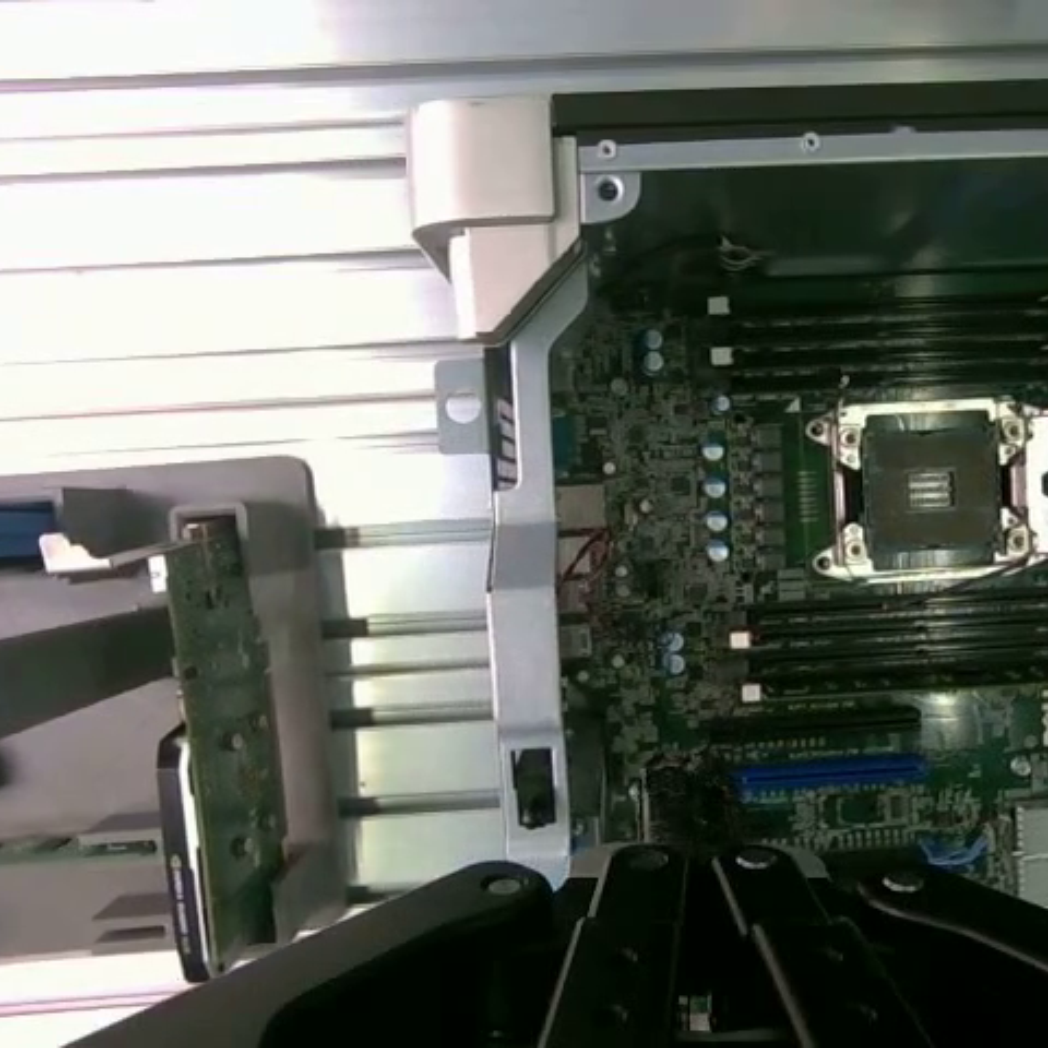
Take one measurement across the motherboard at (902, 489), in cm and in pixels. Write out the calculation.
Real size ≈ 24.0 cm
Edges: (901, 277), (905, 845)
Apparent size = √((905 − 901)² + (845 − 277)²) = 568 px
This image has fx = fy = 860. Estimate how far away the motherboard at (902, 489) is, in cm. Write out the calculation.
Distance = focal length × real size ÷ apparent size = 860 × 24.0 ÷ 568 = 36.3 cm
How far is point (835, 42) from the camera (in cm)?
36.6
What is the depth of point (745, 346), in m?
0.352
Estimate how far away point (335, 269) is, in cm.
37.0
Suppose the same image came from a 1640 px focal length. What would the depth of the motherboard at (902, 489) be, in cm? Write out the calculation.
Distance = focal length × real size ÷ apparent size = 1640 × 24.0 ÷ 568 = 69.3 cm
